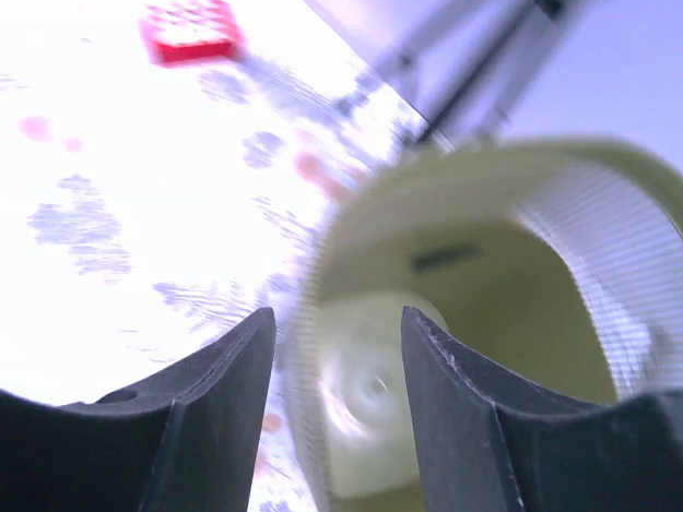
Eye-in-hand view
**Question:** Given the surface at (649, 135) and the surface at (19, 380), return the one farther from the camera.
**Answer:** the surface at (649, 135)

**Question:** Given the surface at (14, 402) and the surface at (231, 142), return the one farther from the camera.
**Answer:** the surface at (231, 142)

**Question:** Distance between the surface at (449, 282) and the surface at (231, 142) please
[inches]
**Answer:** 11.5 inches

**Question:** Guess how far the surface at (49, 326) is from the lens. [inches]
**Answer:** 15.5 inches

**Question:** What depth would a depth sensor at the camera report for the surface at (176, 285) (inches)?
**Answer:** 17.2 inches

